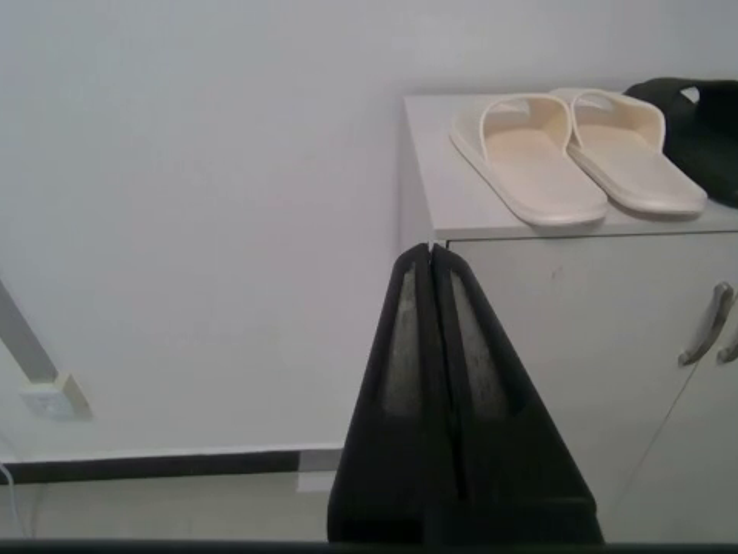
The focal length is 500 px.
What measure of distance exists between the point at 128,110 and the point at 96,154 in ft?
0.21

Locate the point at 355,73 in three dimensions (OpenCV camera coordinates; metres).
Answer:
(-0.013, -0.197, 0.487)

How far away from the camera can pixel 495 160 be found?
348 mm

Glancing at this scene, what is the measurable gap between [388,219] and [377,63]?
16.9cm

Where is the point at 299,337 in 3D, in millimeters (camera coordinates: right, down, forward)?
(-95, 83, 682)

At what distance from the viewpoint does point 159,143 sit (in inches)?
20.35

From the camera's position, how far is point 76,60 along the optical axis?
0.47 meters

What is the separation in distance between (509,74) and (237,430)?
0.64 metres

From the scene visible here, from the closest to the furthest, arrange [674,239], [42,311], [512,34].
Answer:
[674,239] < [512,34] < [42,311]

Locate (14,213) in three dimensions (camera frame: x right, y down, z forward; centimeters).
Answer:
(-38.5, -6.9, 55.4)

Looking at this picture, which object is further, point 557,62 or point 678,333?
point 557,62

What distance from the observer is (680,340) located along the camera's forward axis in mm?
378

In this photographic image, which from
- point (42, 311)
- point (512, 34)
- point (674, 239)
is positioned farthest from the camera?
point (42, 311)

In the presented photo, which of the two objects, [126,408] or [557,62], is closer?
[557,62]

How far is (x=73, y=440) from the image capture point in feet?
2.60

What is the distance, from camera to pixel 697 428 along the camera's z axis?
456mm

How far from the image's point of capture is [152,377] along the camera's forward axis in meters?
0.71

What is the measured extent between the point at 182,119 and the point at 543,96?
34.5 cm

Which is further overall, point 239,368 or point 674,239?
point 239,368

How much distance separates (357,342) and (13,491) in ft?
2.12

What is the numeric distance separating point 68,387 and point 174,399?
0.458ft

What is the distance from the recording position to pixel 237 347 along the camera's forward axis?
687 mm

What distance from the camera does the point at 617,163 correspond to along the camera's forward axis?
0.34 metres
